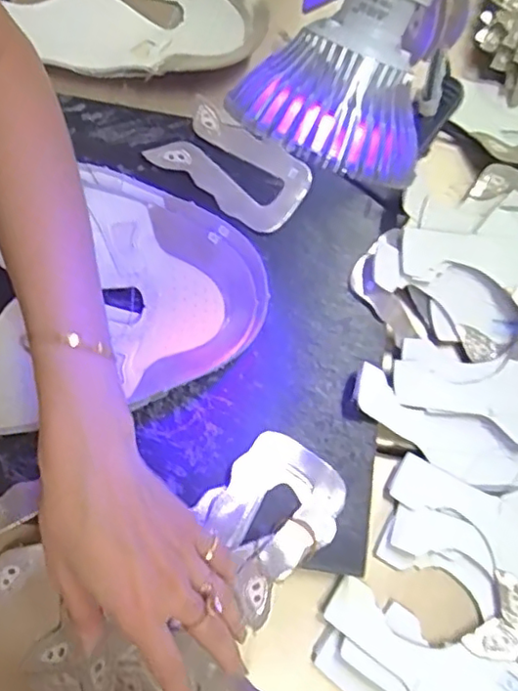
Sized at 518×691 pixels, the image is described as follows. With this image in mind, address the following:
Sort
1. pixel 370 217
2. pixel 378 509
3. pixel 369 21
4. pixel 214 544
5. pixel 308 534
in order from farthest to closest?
1. pixel 370 217
2. pixel 378 509
3. pixel 308 534
4. pixel 214 544
5. pixel 369 21

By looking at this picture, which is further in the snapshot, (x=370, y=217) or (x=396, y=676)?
(x=370, y=217)

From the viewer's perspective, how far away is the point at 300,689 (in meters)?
0.369

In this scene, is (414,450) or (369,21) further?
(414,450)

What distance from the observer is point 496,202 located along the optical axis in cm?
49.6

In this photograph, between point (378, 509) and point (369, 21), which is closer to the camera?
point (369, 21)

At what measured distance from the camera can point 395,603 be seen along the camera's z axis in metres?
0.392

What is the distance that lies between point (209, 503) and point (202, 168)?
9.38 inches

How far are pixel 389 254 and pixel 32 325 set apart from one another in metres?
0.262

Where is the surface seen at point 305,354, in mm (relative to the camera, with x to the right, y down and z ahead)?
(30, 8, 411)

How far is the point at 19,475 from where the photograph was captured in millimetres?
347

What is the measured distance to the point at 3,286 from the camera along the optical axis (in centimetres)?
38.3

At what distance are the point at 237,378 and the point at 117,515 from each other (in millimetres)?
136

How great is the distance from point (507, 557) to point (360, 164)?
0.965 ft

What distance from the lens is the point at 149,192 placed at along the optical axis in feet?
1.349

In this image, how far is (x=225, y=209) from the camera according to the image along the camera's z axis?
43.1 cm

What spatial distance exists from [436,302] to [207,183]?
0.627 ft

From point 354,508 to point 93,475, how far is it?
0.180 metres

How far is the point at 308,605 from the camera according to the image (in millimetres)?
385

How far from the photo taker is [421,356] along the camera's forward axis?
0.445 m

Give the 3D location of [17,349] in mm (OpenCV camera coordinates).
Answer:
(-152, 3, 359)

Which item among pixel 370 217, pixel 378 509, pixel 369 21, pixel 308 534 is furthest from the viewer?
pixel 370 217

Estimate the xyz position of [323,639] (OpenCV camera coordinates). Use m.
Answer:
(0.041, 0.191, 0.377)
